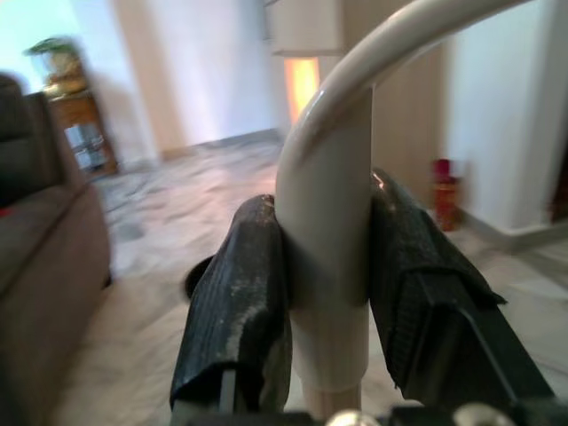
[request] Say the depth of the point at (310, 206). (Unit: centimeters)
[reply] 7 cm
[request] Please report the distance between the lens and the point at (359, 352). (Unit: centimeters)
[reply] 10 cm
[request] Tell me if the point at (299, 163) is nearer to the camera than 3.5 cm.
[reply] no
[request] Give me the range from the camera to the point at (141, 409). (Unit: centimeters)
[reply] 95 cm
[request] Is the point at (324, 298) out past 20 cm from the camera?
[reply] no
